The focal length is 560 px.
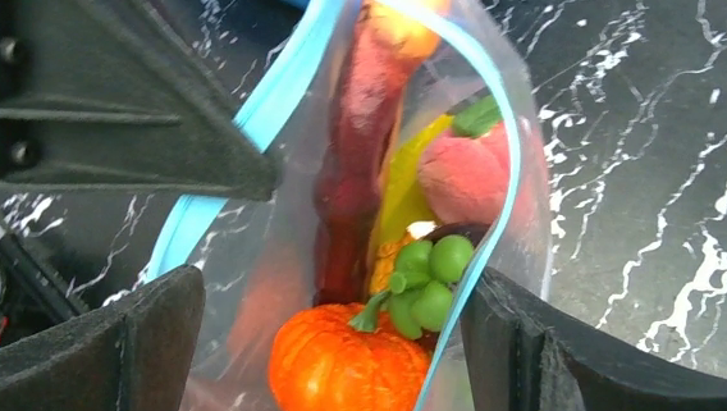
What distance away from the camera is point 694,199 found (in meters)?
0.359

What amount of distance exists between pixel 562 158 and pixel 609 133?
3.5 centimetres

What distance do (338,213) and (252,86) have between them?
11.50 inches

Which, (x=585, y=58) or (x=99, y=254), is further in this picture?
(x=99, y=254)

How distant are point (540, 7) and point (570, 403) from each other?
39.6cm

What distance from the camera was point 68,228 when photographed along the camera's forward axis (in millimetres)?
482

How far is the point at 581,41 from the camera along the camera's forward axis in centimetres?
40.0

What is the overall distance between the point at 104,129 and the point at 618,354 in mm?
147

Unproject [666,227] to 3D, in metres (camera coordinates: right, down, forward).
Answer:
(0.197, 0.014, 0.360)

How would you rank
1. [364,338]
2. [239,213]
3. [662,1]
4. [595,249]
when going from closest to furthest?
[239,213] < [364,338] < [595,249] < [662,1]

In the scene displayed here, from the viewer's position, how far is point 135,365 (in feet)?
0.318

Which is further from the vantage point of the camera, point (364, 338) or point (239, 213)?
point (364, 338)

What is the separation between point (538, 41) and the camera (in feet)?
1.340

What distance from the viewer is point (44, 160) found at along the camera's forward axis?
0.537ft

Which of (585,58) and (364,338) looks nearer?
(364,338)

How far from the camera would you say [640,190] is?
1.210ft

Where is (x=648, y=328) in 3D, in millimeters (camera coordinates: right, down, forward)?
(180, 78, 350)

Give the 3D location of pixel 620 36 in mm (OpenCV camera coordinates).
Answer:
(182, -120, 394)

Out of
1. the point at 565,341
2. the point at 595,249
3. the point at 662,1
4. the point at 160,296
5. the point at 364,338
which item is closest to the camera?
the point at 565,341

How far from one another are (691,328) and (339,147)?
0.283 metres

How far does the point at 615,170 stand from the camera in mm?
375

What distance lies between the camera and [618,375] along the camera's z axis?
70 mm

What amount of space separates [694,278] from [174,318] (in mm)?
341
